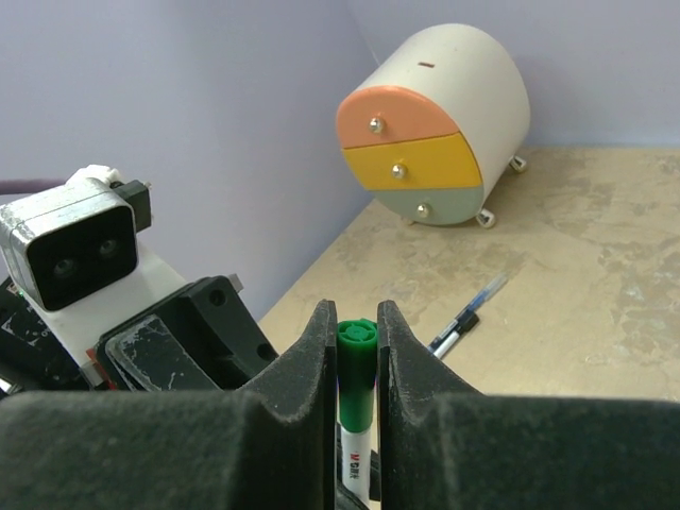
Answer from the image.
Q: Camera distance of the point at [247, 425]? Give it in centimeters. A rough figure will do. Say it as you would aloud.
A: four centimetres
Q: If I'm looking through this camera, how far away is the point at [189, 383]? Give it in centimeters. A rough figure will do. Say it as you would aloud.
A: eighteen centimetres
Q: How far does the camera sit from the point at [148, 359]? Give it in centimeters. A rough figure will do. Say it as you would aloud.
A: eighteen centimetres
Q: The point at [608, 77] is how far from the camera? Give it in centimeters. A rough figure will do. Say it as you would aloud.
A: sixty centimetres
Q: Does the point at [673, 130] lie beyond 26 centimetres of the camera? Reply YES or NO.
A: YES
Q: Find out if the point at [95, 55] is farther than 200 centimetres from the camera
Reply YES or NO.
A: NO
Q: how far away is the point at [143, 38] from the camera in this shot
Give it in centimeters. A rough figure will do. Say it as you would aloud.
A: sixty-eight centimetres
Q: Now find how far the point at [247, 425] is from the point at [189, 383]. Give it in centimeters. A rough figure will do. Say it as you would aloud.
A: sixteen centimetres
